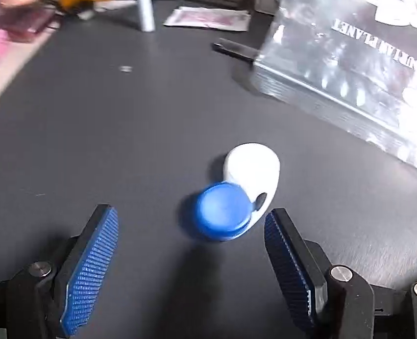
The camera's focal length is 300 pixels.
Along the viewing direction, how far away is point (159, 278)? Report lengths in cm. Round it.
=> 15
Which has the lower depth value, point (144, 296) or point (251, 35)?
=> point (144, 296)
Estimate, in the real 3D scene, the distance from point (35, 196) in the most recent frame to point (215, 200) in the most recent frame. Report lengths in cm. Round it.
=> 12
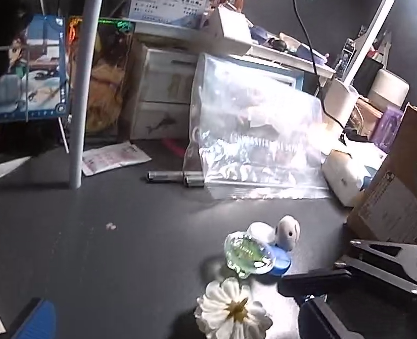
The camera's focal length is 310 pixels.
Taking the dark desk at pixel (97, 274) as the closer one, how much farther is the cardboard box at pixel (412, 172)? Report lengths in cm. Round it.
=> 8
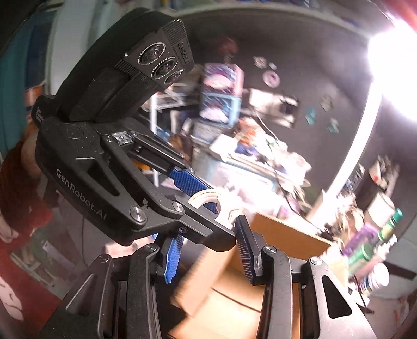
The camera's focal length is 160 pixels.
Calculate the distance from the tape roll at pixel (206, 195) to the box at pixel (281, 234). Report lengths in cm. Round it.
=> 14
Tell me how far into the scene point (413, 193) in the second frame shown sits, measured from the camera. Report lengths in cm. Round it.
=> 30
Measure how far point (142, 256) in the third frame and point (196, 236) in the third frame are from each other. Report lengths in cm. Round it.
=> 3
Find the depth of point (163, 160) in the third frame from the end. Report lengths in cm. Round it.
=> 19
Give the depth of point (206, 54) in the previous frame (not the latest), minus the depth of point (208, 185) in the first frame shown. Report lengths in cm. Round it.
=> 16
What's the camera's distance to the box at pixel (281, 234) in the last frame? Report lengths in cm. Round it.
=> 20
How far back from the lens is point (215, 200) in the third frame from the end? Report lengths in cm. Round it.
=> 16
